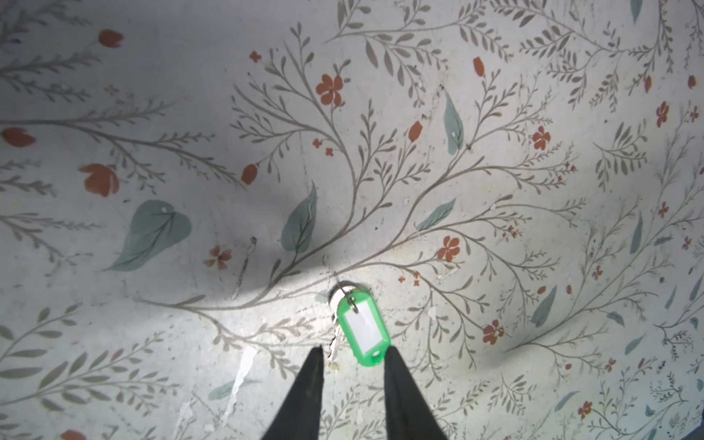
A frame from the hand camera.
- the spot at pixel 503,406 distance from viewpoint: 196 millimetres
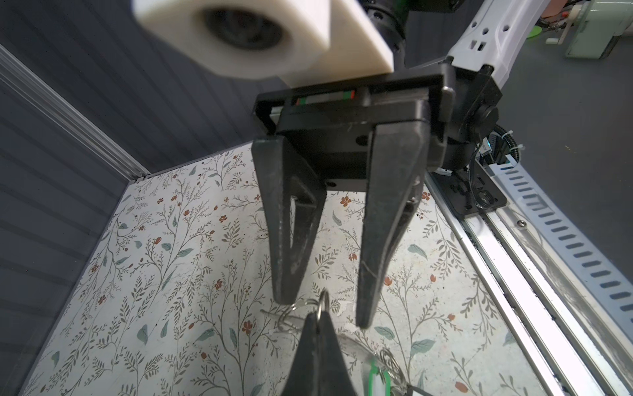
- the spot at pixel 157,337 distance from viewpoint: 345 millimetres
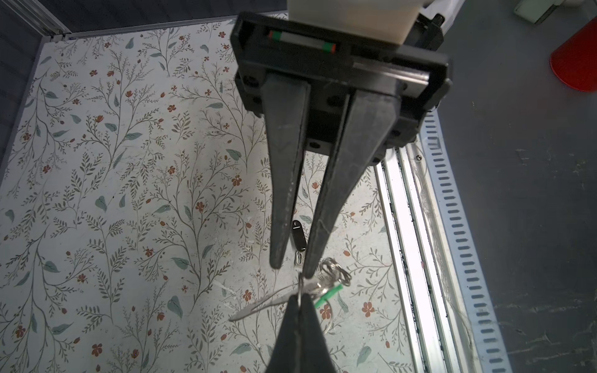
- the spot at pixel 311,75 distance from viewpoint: 90 millimetres
